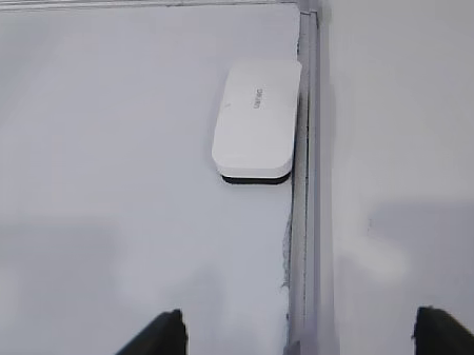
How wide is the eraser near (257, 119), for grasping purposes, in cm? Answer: approximately 6.3 centimetres
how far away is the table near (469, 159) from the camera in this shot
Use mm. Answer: approximately 420 millimetres
